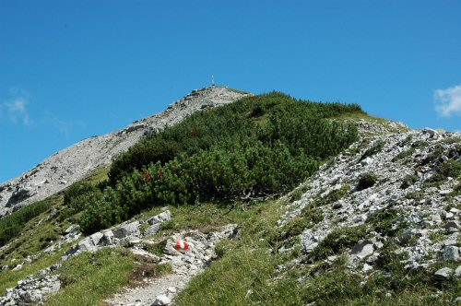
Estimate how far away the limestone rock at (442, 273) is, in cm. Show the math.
Edge pixels: (434, 273), (452, 273)
Physical size ≈ 26.7 cm
Size in the image = 452 - 434 = 18 px
Focal length ≈ 480 px
Distance from the camera = focal length × physical size / size in the image = 480 × 26.7 / 18 = 712.0 cm
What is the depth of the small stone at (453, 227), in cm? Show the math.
Edge pixels: (445, 226), (460, 226)
Physical size ≈ 27.4 cm
Size in the image = 460 - 445 = 15 px
Distance from the camera = focal length × physical size / size in the image = 480 × 27.4 / 15 = 876.8 cm
